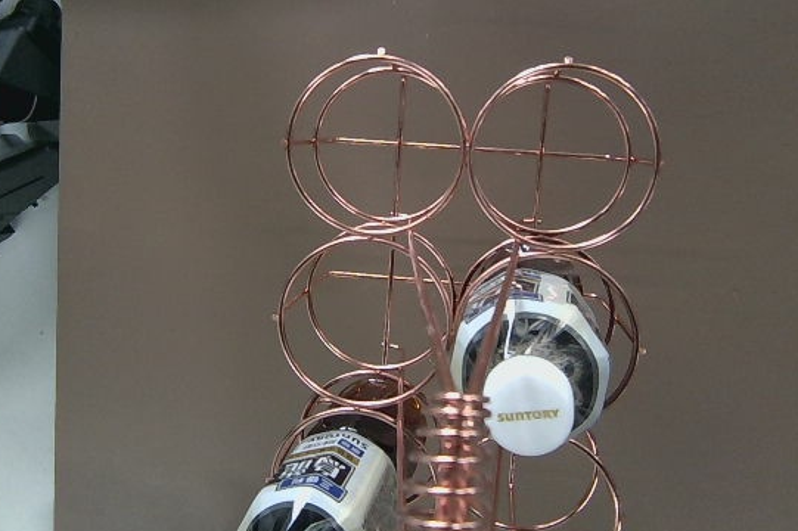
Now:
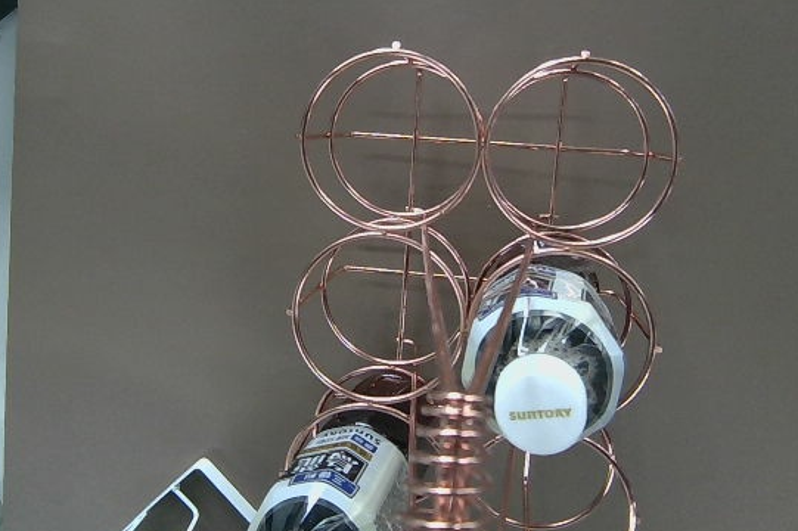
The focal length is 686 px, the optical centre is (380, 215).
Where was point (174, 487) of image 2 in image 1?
out of view
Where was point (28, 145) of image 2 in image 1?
[69, 311]
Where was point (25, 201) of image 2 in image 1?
[67, 353]
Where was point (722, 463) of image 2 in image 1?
out of view
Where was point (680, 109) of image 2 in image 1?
hidden
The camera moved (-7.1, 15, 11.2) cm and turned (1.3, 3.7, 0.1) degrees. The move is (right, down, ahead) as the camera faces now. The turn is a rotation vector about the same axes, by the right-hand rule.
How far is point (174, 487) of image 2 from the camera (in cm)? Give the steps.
In image 1: out of view, so can't triangulate
Depth by eye ~ 48.7 cm
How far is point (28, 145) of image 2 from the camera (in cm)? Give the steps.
In image 1: (69, 311)
Lens distortion: small
Without the rotation = (69, 311) rotated by (-1.3, -3.7, -0.1) degrees = (13, 331)
Disparity in y = 331 - 145 = 186 px
Pixels from centre = 331 - 215 = 116 px
Depth = (focal length * move down - pixels from centre * move ahead) / disparity = (686 * 15 - 116 * 11.2) / 186 = (10290 - 1299.2) / 186 = 8990.8 / 186 = 48.3 cm
